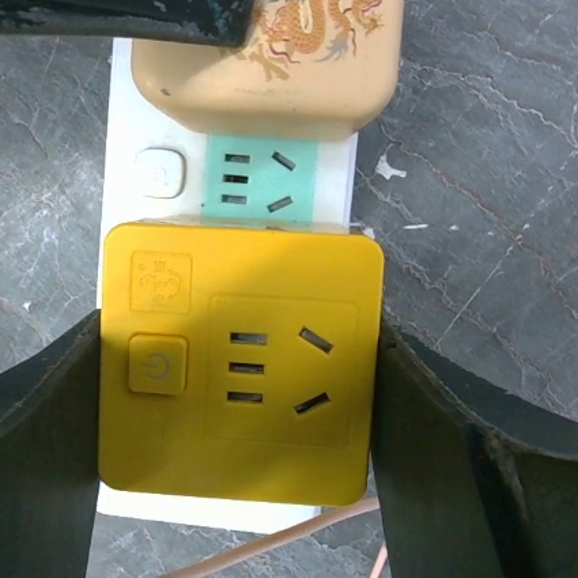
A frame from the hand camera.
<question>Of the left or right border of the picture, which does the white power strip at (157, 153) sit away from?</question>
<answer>right</answer>
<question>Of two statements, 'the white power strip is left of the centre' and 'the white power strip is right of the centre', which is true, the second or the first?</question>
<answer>the first</answer>
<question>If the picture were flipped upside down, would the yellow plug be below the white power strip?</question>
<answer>no</answer>
